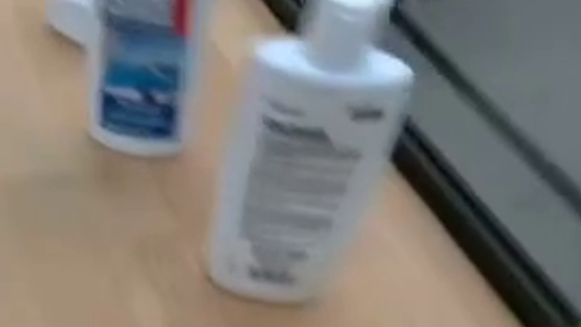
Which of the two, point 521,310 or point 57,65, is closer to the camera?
point 521,310

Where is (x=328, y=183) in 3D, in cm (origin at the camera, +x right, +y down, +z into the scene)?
(1.6, 1.0, 33.6)

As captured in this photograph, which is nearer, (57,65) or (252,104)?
(252,104)

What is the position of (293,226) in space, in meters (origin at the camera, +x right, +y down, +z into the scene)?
(0.001, 0.032, 0.354)

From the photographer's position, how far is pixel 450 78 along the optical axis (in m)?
2.182

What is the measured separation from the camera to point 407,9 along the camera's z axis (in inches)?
95.78

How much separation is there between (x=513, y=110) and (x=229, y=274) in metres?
1.859

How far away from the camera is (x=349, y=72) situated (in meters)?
0.295

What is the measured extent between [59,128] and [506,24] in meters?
2.196

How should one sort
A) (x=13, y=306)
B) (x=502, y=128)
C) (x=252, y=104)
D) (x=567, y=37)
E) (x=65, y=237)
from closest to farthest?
(x=252, y=104)
(x=13, y=306)
(x=65, y=237)
(x=502, y=128)
(x=567, y=37)

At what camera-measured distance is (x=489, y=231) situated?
44.3 centimetres

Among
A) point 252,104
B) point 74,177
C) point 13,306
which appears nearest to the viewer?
point 252,104

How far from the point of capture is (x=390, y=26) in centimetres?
233.8

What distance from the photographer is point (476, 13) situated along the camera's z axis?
247.6 cm

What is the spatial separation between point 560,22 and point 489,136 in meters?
0.705

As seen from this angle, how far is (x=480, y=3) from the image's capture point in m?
2.539

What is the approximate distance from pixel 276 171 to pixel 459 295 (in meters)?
0.158

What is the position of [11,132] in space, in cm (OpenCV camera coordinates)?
(-18.4, -2.3, 44.4)

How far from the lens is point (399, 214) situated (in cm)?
46.4

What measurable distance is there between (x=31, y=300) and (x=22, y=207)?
70 mm

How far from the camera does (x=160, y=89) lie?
41.9 centimetres

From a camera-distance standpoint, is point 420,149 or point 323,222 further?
point 420,149

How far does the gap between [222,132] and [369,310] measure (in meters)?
0.162
